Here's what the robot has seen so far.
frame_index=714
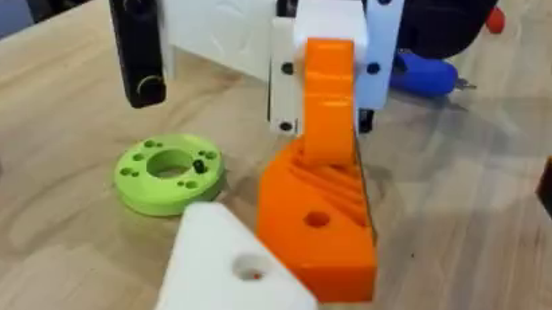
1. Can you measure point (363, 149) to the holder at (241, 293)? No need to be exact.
0.35 meters
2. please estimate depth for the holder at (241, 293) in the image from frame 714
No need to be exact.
Somewhere near 0.13 meters.
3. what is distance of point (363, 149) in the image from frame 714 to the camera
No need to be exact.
0.46 meters from the camera.
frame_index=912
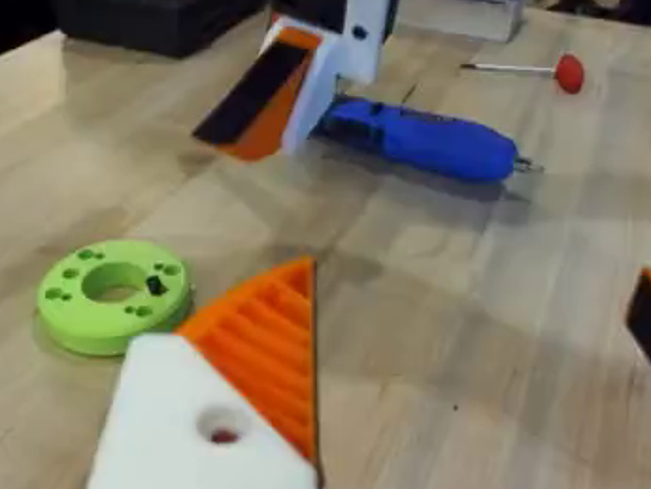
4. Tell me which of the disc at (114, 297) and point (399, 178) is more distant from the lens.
Point (399, 178).
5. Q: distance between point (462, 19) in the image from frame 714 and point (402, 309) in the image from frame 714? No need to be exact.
I get 0.20 meters.
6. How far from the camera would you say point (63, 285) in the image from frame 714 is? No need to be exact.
0.35 meters from the camera.
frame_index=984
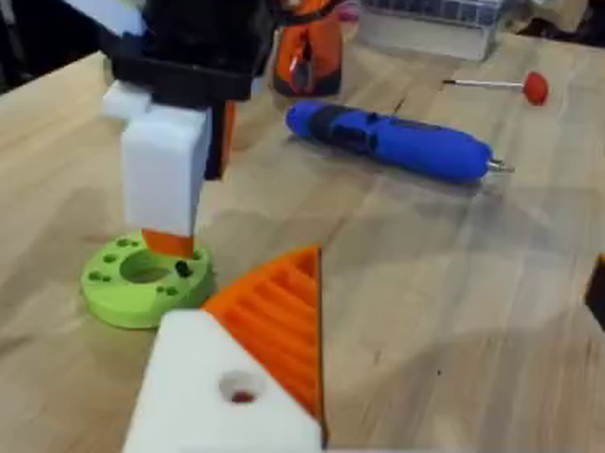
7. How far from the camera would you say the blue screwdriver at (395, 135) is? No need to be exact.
The camera is 0.54 meters from the blue screwdriver at (395, 135).
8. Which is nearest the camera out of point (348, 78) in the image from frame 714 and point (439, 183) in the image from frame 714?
That's point (348, 78) in the image from frame 714.
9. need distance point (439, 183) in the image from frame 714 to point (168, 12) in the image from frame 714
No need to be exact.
The distance is about 0.27 meters.
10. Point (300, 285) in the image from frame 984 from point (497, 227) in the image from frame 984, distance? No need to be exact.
Best guess: 0.36 meters.
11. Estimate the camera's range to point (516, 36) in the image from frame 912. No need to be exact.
0.83 meters or so.
